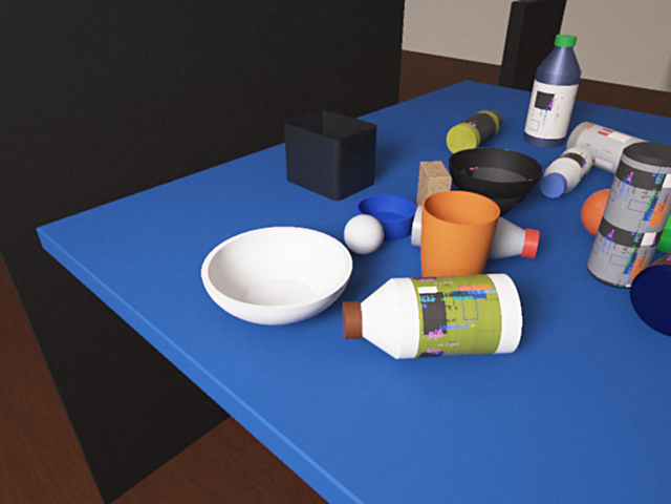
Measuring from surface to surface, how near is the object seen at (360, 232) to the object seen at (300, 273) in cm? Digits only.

3.9

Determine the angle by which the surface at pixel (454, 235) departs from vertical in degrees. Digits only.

2

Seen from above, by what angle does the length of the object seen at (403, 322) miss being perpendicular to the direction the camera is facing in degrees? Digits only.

4

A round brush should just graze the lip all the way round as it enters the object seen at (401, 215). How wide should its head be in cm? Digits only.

6.4

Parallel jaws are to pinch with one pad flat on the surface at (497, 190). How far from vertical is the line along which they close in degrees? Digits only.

73

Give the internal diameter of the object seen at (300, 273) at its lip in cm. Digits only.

12.4

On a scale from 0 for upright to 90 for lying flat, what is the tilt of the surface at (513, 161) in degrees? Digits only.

17

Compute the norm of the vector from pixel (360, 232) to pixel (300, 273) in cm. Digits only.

7.7

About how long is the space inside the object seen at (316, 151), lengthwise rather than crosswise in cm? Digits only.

9.7

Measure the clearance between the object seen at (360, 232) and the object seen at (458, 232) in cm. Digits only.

5.0

